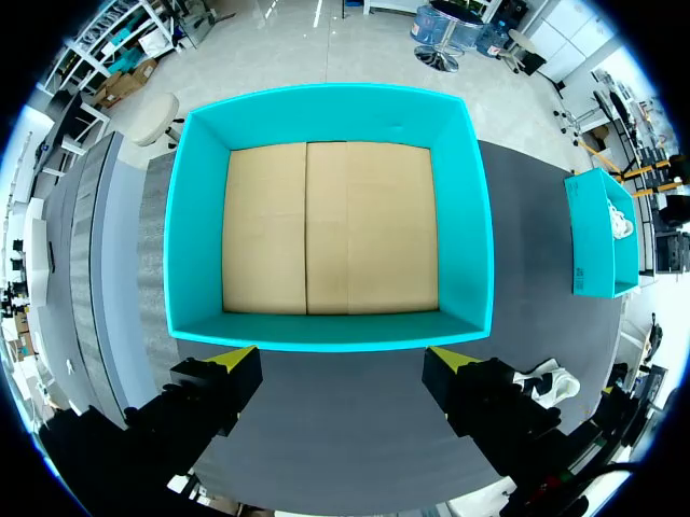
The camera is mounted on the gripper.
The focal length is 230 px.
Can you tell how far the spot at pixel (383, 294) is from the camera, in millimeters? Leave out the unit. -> 342
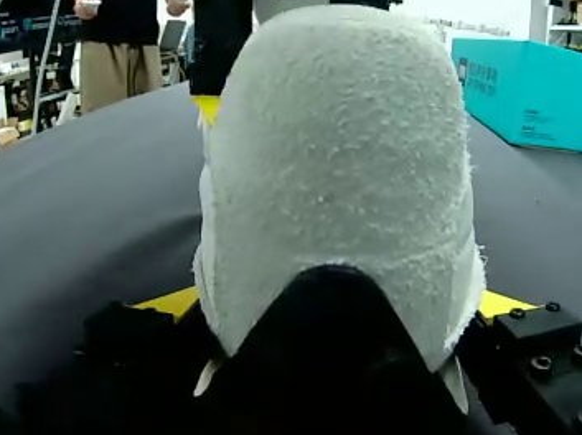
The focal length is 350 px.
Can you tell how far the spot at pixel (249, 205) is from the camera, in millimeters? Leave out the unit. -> 72
